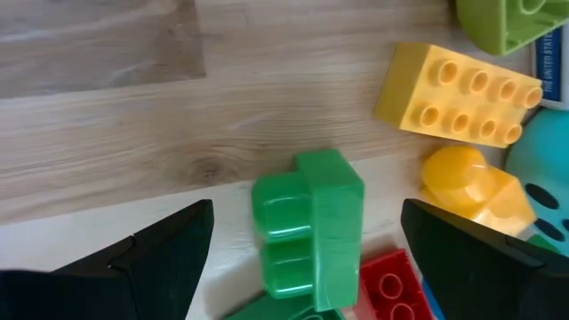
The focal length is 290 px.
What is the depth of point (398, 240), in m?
0.168
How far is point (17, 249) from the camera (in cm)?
10.7
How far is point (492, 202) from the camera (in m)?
0.129
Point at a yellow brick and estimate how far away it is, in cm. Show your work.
Pixel: (455, 98)
Endpoints: (446, 137), (472, 59)
Span in pixels = sqrt((472 - 446)^2 + (137 - 59)^2) = 82 px
Real span ≈ 3.1 cm
Depth = focal length * real span / span in pixels = 290 * 3.1 / 82 = 11.0 cm
